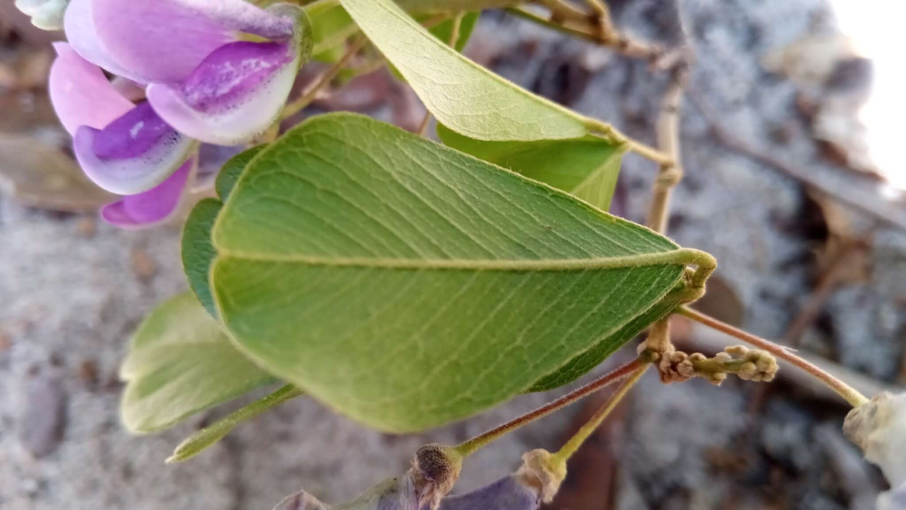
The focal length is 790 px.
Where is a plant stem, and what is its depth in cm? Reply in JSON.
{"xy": [546, 408], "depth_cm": 11.6}
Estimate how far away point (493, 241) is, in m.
0.093
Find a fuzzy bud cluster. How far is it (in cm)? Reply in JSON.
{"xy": [714, 366], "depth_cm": 11.1}
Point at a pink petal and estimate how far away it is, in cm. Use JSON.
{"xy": [230, 93], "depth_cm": 9.5}
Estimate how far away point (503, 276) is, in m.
0.093
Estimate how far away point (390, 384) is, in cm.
8.4
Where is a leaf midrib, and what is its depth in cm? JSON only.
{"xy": [482, 263], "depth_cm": 9.1}
